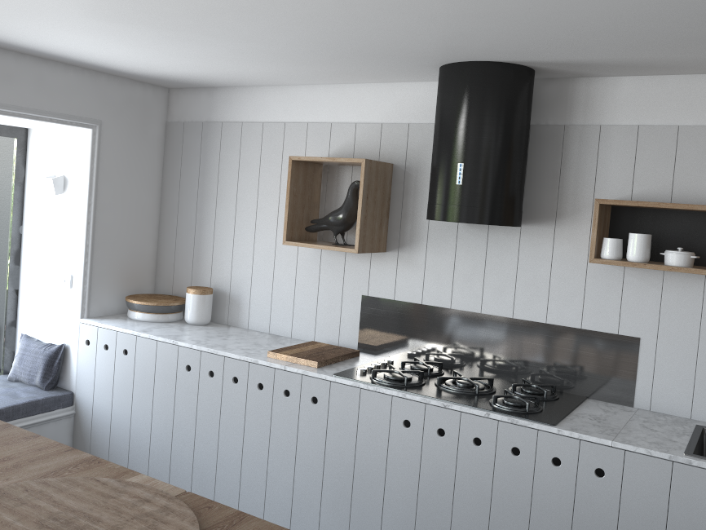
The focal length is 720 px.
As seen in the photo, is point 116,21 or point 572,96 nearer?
point 116,21

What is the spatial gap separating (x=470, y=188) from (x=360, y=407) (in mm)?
1046

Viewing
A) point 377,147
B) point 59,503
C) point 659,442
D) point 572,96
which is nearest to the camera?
point 59,503

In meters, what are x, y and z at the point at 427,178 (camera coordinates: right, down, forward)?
(0.37, -0.43, 3.57)

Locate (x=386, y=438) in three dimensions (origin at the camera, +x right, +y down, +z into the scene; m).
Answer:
(0.14, 0.73, 3.09)

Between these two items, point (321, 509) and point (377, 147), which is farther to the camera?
point (377, 147)

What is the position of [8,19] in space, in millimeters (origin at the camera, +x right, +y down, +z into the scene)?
(-1374, -978, 2764)

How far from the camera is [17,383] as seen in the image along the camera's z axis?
409cm

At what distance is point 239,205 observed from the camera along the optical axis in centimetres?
416

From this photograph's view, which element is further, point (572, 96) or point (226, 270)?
point (226, 270)

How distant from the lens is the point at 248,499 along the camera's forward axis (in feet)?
11.4

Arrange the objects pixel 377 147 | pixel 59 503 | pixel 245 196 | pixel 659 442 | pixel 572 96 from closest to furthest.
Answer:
pixel 59 503
pixel 659 442
pixel 572 96
pixel 377 147
pixel 245 196

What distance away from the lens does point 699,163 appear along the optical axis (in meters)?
2.98

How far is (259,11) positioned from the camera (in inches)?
94.5

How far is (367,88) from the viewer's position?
3.73 meters

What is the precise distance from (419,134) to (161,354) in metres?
1.74

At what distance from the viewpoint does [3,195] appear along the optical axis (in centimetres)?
417

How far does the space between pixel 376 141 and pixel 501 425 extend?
1.59 meters

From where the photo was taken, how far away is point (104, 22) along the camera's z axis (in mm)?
2716

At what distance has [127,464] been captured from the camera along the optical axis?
3.88m

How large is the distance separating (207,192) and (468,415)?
2.18 m

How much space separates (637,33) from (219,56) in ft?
5.88

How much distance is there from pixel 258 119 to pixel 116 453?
6.61 ft
